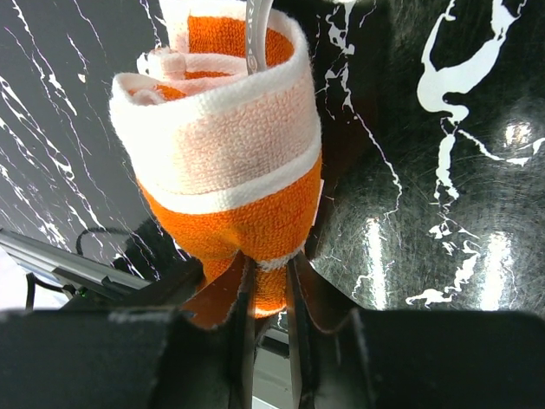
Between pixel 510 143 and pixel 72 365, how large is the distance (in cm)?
12.3

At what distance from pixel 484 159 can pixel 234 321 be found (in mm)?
97

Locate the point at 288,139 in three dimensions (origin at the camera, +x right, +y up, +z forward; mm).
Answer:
(5, 19, 97)

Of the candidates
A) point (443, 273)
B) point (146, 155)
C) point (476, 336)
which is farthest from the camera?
point (443, 273)

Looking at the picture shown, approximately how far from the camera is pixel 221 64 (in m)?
0.113

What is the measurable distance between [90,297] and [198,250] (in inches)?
15.25

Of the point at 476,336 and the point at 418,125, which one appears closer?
the point at 476,336

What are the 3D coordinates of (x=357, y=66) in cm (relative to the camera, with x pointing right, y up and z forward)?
(2.9, 4.7, 11.4)

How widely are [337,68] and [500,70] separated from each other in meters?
0.049

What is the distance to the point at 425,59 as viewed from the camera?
102 mm

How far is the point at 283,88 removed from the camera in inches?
3.49

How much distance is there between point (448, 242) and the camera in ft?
0.451

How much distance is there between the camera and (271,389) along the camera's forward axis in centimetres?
34.2

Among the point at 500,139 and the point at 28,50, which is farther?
the point at 28,50

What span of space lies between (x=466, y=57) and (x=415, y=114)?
0.073 feet

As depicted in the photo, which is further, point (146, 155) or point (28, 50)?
point (28, 50)

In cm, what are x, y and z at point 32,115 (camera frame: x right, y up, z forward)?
(-17.9, 6.6, 25.2)

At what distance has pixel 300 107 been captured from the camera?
95 mm

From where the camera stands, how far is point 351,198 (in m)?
0.149

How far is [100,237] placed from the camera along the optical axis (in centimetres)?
33.5

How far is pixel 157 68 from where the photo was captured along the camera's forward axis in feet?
0.363

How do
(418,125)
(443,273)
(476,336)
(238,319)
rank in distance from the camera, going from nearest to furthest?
(476,336) → (238,319) → (418,125) → (443,273)

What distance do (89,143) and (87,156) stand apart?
18 millimetres
